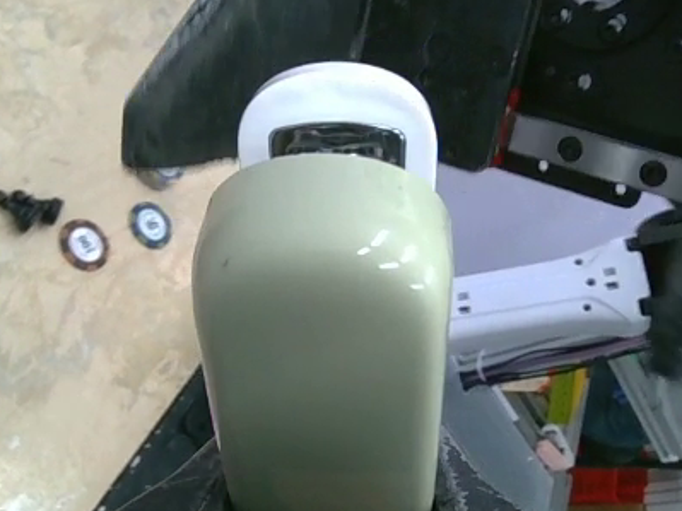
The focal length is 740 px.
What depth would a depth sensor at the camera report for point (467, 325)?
Looks like 52.9 cm.
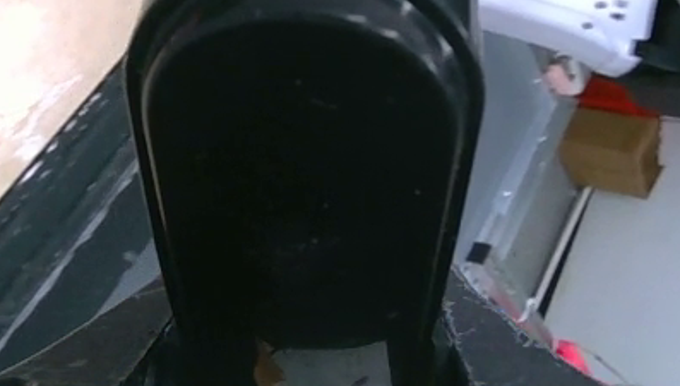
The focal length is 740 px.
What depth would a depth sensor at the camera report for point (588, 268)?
Looks like 281.2 cm.
